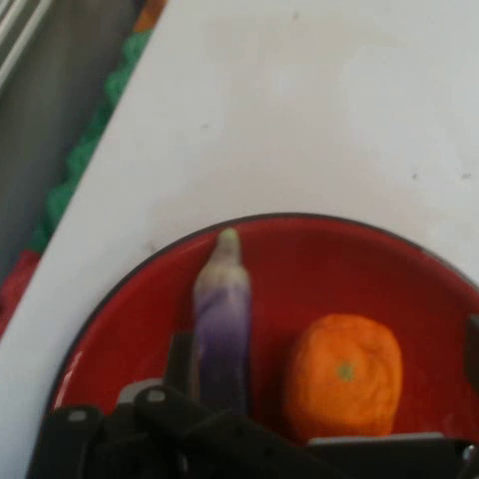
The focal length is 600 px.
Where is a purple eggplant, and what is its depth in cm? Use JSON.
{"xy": [223, 286], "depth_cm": 30.1}
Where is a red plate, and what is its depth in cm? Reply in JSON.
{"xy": [313, 264], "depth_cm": 33.0}
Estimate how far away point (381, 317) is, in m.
0.328
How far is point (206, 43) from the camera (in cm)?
41.2
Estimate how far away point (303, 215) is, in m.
0.323
